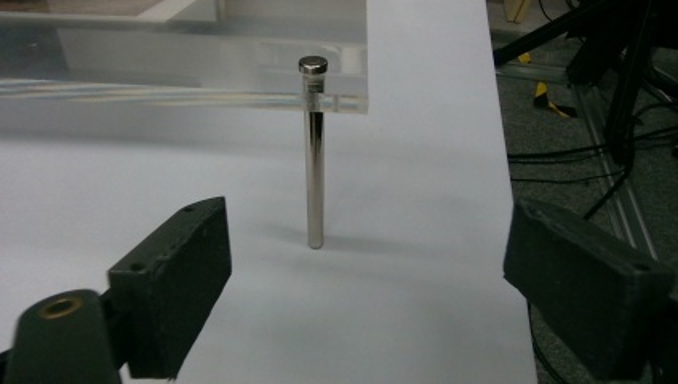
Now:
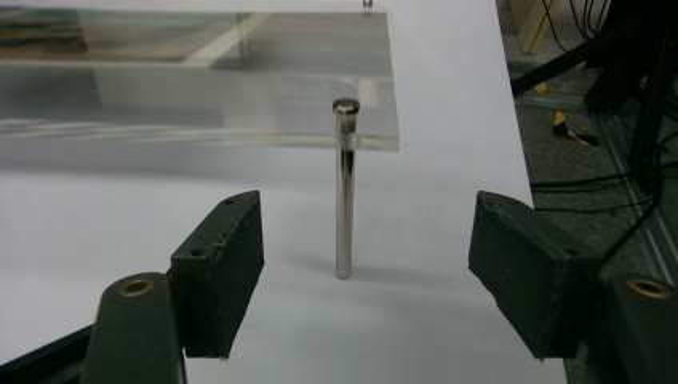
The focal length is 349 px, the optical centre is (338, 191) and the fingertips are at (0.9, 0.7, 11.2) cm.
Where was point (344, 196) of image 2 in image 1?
[314, 163]
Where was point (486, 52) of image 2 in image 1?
[470, 16]
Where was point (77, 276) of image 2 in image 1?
[32, 249]
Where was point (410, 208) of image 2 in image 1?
[386, 176]
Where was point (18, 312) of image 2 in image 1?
out of view
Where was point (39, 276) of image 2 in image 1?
out of view
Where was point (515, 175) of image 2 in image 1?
[494, 145]
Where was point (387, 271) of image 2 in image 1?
[362, 240]
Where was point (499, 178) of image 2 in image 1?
[478, 148]
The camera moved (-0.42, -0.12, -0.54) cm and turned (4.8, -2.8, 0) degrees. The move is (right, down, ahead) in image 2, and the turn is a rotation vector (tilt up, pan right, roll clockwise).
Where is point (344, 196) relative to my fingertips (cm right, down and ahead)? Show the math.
In image 1: (314, 163)
Lens distortion: small
Corrected for the turn = (314, 163) rotated by (-4.8, 2.8, 0) degrees = (331, 192)
Parallax in x = 331 - 344 = -13 px
Pixels from centre = 331 - 338 = -7 px
Depth = (focal length * move right - pixels from centre * move ahead) / parallax = (349 * (-0.42) - (-7) * (-0.54)) / (-13) = (-146.58 - 3.78) / (-13) = -150.36 / (-13) = 11.6 cm
Right of the camera = (x - centre x) * depth / focal length = (344 - 338) * 11.6 / 349 = 0.2 cm
Down from the camera = (y - centre y) * depth / focal length = (196 - 191) * 11.6 / 349 = 0.2 cm
From the fingertips = (right, down, depth) - fingertips = (0.2, 0.2, 11.6) - (0.9, 0.7, 11.2) = (-0.7, -0.5, 0.4) cm
Between the fingers? maybe
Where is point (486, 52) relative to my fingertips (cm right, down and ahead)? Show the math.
In image 1: (470, 16)
Lens distortion: small
Corrected for the turn = (470, 16) rotated by (-4.8, 2.8, 0) degrees = (484, 48)
Parallax in y = 48 - 52 = -4 px, too small to triangulate
Estimated depth ≈ 24.8 cm
Right of the camera = (x - centre x) * depth / focal length = (486 - 338) * 24.8 / 349 = 10.5 cm
Down from the camera = (y - centre y) * depth / focal length = (52 - 191) * 24.8 / 349 = -9.9 cm
From the fingertips = (right, down, depth) - fingertips = (10.5, -9.9, 24.8) - (0.9, 0.7, 11.2) = (9.6, -10.6, 13.6) cm
Between the fingers? no
